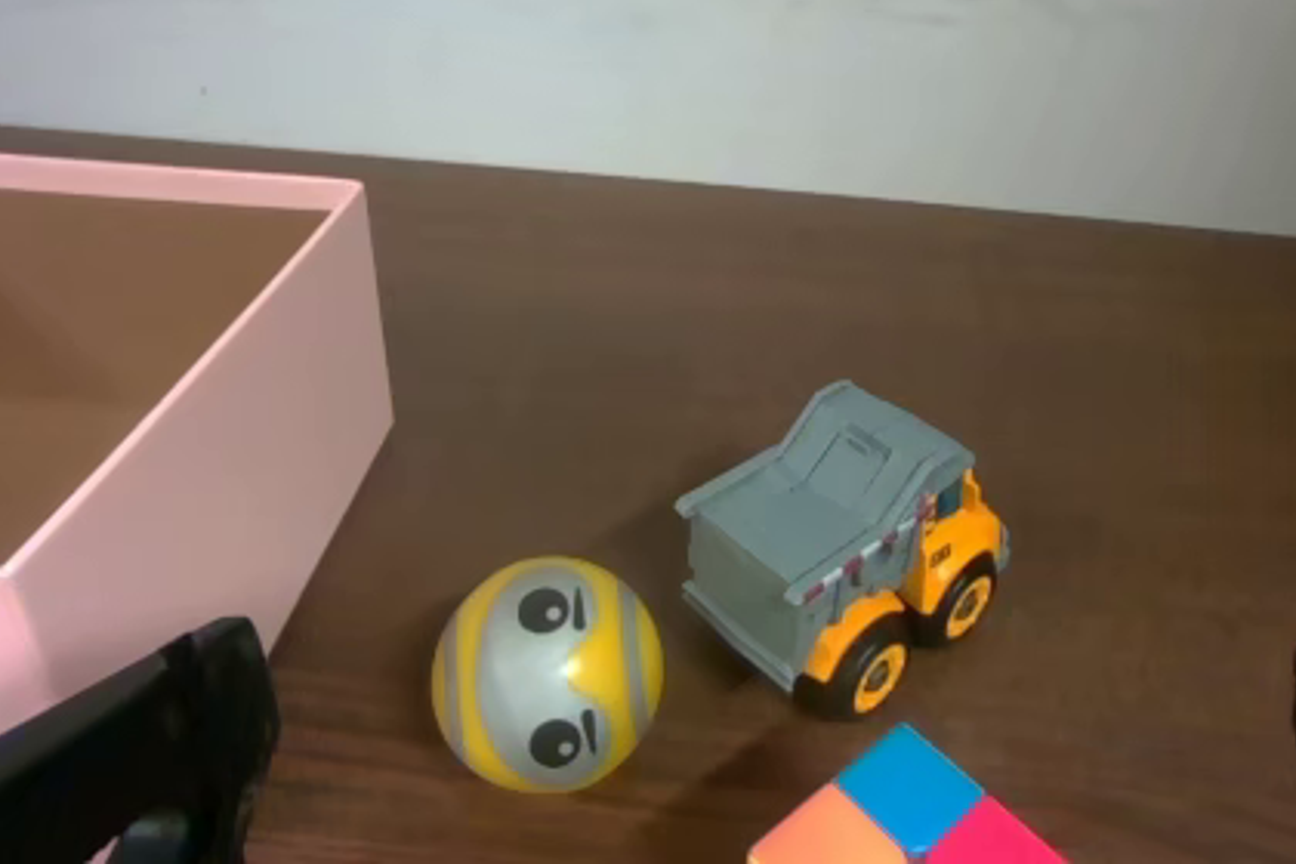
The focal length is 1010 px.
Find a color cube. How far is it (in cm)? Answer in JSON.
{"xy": [905, 813], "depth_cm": 21.2}
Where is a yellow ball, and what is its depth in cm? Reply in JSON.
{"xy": [550, 649], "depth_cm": 23.7}
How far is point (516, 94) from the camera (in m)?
0.608
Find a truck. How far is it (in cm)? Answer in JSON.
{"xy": [850, 541], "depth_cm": 26.3}
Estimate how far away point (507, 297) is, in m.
0.487
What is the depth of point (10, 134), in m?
0.617
